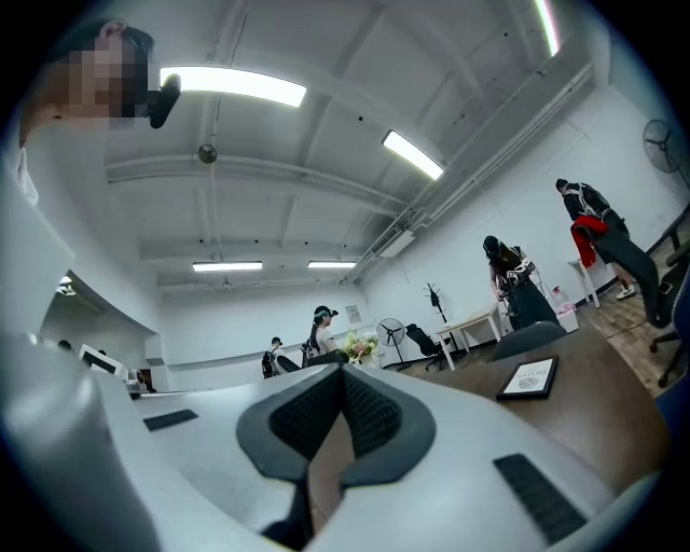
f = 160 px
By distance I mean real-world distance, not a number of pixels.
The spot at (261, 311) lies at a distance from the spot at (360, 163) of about 3.62 meters.
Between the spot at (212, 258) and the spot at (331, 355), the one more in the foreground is the spot at (331, 355).
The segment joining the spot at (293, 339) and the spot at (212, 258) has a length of 2.40 meters.
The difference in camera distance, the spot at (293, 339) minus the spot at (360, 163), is 1.29 meters.
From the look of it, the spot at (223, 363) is 2.64 meters from the camera.
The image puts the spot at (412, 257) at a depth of 3.75 meters.
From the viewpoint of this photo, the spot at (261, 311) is 3.52 meters away.
